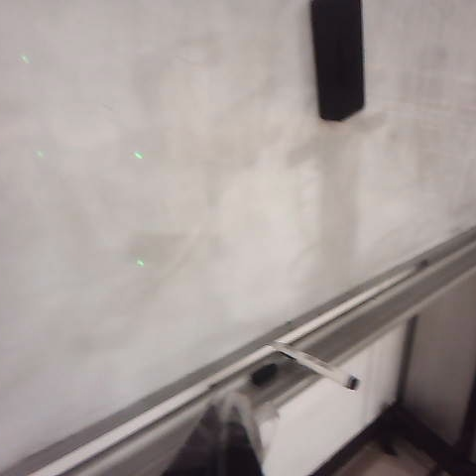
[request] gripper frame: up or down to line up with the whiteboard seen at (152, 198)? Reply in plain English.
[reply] Move the gripper down.
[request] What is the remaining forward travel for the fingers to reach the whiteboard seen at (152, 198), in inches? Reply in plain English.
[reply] 11.6 inches from the fingertips.
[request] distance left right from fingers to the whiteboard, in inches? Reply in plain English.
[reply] 3.6 inches to the left, roughly.
